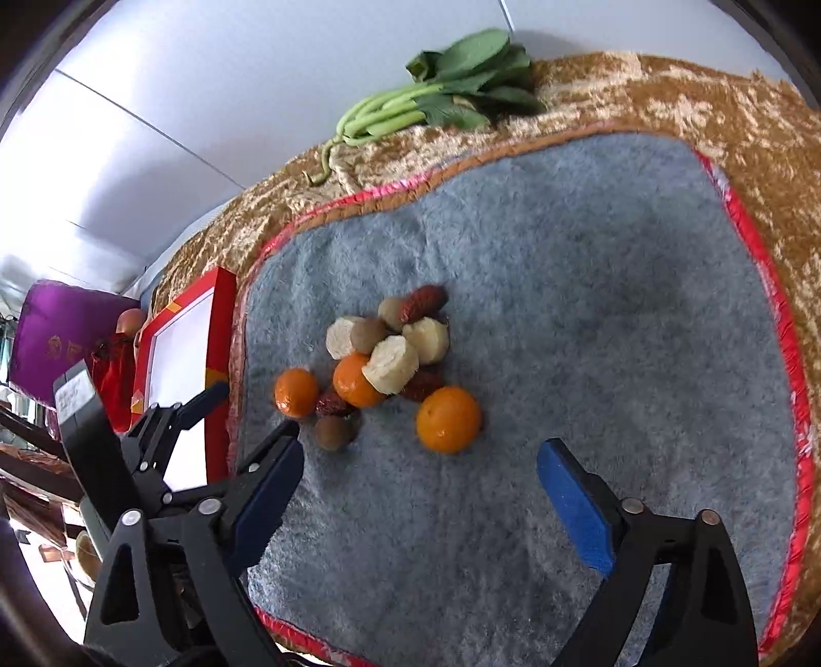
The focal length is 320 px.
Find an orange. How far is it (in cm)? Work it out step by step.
Pixel: (449, 417)
Edge pixels: (424, 444), (472, 396)
Span in pixels = sqrt((472 - 424)**2 + (444 - 396)**2) = 68 px
Actual span ~ 3.4 cm
Distance from the camera = focal length * actual span / span in pixels = 320 * 3.4 / 68 = 16.0 cm
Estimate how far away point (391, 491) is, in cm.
17.1
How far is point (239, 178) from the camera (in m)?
0.336
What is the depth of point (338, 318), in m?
0.206
